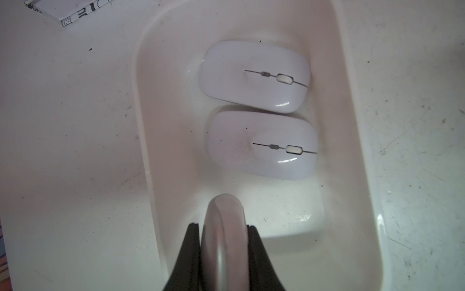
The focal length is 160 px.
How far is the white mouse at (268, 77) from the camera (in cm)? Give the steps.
True size ≈ 10.9 cm
Opposite edges: (202, 62), (308, 86)
Size in pixels = √((308 − 202)² + (86 − 62)²) = 109 px
Distance from the camera = focal length × true size / size in pixels = 160 × 10.9 / 109 = 16.0 cm
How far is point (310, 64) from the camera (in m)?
0.15
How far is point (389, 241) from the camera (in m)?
0.16
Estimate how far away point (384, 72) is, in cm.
15.6
